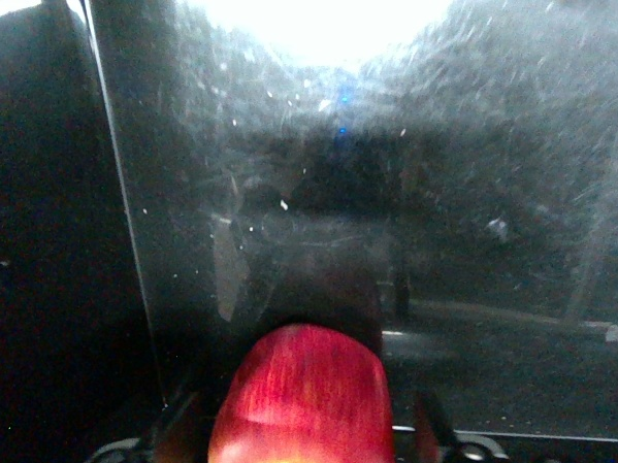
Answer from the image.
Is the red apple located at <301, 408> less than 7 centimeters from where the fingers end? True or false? True.
